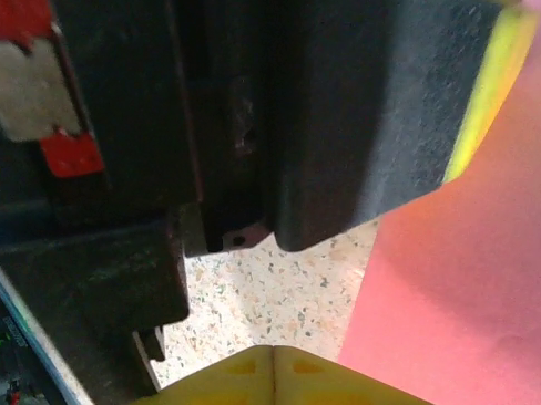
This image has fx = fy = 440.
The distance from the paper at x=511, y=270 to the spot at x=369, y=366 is 5.5 cm.
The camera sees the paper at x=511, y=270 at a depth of 10.8 cm.
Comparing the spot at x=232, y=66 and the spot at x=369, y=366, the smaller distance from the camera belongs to the spot at x=232, y=66.
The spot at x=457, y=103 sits 7.6 cm from the camera.
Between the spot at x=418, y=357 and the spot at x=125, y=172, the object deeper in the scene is the spot at x=418, y=357.
